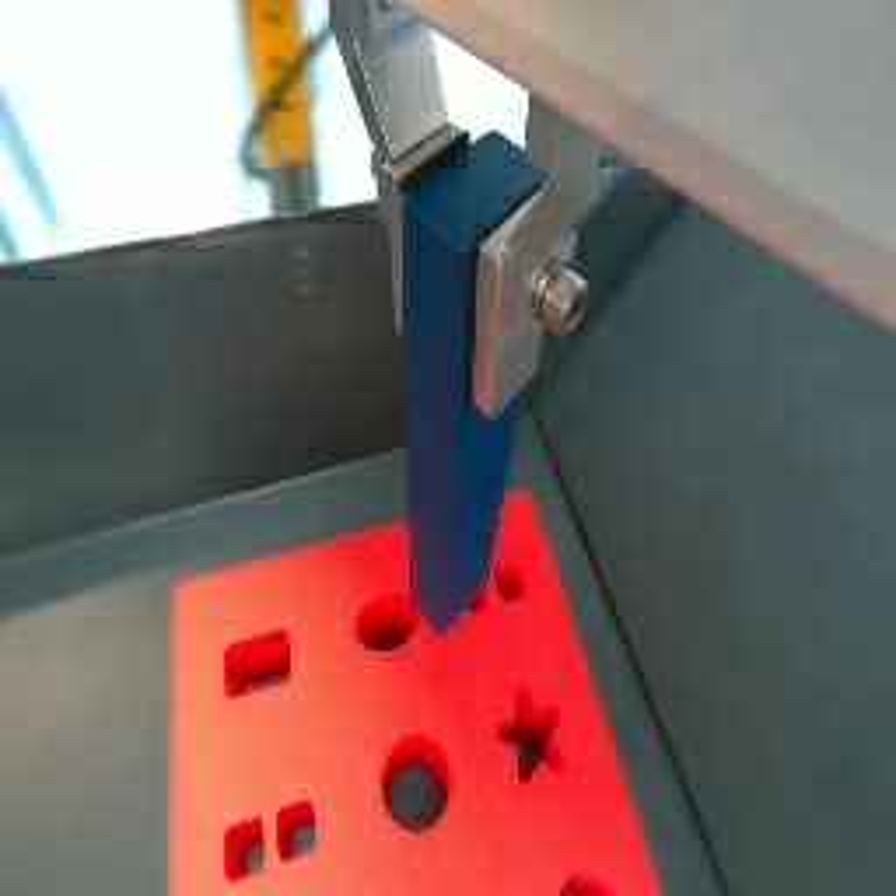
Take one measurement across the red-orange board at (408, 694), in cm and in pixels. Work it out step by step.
Actual size ~ 23.5 cm
Edges: (173, 694), (596, 694)
Size in pixels = 596 - 173 = 423 px
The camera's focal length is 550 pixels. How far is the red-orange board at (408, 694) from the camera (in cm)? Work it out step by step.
Depth = focal length * actual size / size in pixels = 550 * 23.5 / 423 = 30.6 cm
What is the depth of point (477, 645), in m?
0.319
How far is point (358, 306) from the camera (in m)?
0.377
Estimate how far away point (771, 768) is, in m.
0.305
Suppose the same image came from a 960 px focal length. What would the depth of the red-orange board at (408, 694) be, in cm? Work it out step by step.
Depth = focal length * actual size / size in pixels = 960 * 23.5 / 423 = 53.3 cm
